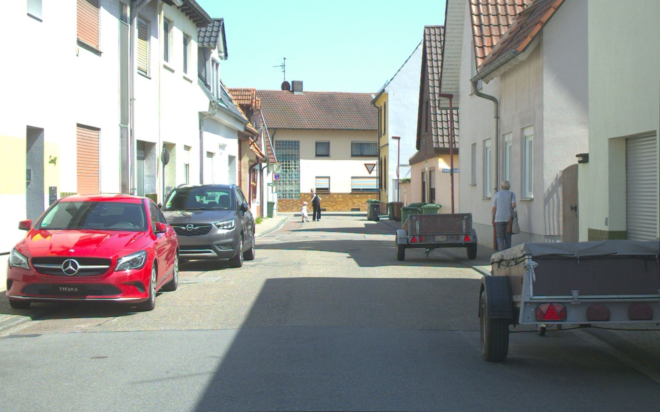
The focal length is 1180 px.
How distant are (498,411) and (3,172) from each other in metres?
10.4

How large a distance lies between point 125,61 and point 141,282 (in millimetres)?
11777

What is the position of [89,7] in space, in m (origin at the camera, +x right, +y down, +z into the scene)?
(-4.45, -3.61, 22.01)

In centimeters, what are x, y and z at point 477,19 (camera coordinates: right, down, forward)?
(427, -516, 3347)

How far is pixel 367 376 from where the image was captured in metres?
9.35

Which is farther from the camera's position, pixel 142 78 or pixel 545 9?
pixel 142 78

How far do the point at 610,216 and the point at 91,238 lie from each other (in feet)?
26.3

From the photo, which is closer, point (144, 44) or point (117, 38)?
point (117, 38)

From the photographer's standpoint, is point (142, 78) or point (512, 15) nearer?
point (142, 78)

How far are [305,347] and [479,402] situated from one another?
285 centimetres

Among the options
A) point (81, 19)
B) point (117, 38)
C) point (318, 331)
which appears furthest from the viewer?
point (117, 38)

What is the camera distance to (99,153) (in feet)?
74.5

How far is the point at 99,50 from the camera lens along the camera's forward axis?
22529mm

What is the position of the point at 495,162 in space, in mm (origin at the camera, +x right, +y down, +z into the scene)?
(4321, -1013, 30325)

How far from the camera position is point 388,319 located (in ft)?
44.0

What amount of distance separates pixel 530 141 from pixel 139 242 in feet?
40.5

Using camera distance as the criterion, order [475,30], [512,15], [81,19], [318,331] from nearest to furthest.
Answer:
[318,331] → [81,19] → [512,15] → [475,30]

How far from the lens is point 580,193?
2141 cm

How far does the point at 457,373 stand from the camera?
31.3 feet

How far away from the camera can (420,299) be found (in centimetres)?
1595

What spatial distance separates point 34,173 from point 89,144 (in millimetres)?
4065

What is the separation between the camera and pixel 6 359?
34.8 feet

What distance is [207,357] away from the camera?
1043cm
